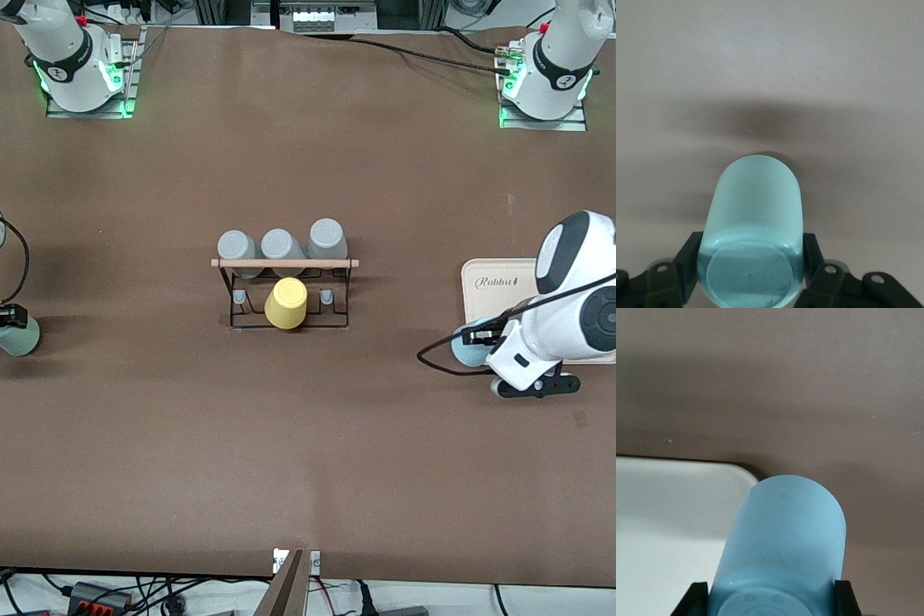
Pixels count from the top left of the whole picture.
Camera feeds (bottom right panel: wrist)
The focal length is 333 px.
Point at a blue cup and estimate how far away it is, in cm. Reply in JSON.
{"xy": [781, 552], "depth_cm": 13.9}
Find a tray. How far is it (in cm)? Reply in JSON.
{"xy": [618, 518], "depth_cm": 28.1}
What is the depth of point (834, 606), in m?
0.14
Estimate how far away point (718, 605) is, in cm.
13.4
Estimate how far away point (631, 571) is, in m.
0.30
